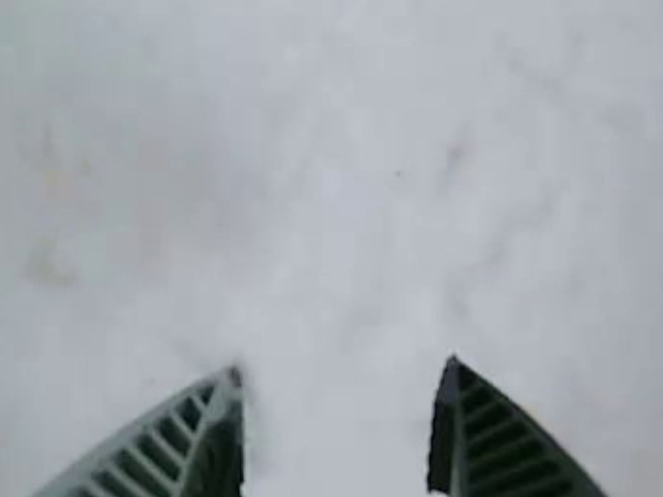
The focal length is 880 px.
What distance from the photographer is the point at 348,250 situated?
6.85 inches

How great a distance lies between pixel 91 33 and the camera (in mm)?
171

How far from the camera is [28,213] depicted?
17.1 centimetres

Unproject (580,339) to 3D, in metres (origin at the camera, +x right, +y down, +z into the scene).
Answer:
(0.049, 0.018, 0.177)

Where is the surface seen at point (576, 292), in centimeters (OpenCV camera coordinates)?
(4.8, 0.9, 17.7)

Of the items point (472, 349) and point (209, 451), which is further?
point (472, 349)

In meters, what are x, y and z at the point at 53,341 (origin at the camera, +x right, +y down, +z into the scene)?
(-0.055, 0.018, 0.172)

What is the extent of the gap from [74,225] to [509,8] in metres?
0.096

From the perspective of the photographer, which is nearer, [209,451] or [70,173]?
[209,451]

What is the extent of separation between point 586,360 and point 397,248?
4.3 centimetres

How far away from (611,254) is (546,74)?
38mm

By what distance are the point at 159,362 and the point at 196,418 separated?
5.7 cm

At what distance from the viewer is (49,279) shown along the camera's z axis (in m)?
0.171

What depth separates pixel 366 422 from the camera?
175 millimetres

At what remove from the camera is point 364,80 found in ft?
0.569

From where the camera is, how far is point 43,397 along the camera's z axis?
17.2 cm

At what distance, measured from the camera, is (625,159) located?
0.580 ft

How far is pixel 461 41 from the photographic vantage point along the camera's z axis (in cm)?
17.5

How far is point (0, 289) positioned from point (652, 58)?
13.6cm

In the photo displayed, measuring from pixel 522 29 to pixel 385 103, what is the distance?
0.100 ft
